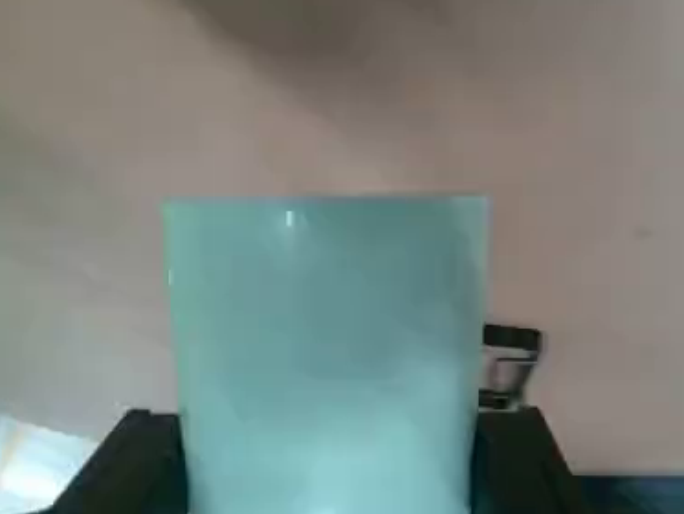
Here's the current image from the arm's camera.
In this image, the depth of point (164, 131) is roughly 313 mm.
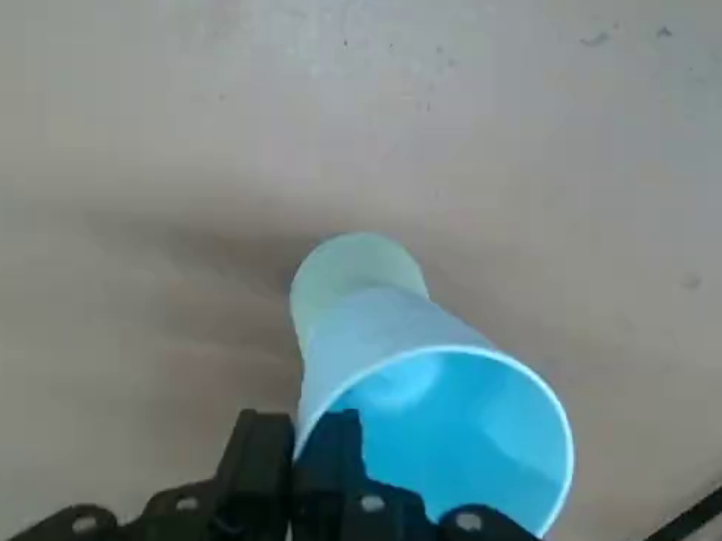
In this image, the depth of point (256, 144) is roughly 286 mm.
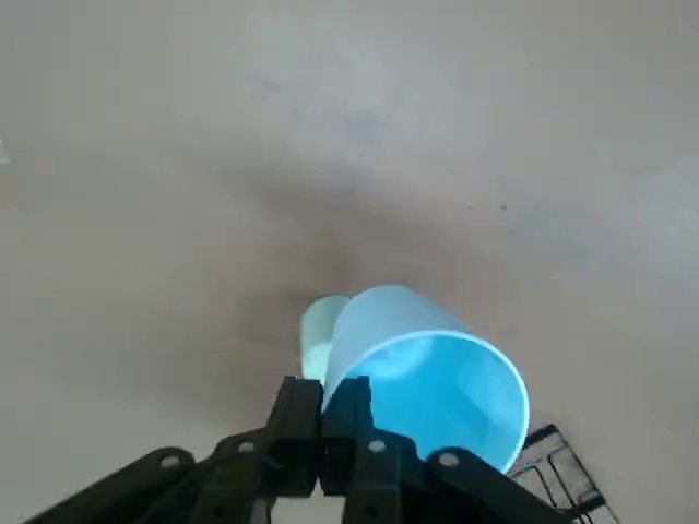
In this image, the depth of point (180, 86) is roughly 373 mm.
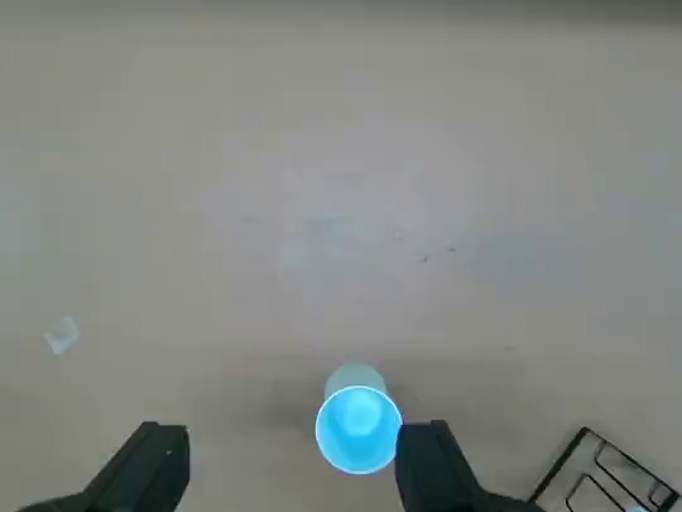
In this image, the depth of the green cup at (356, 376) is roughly 544 mm.
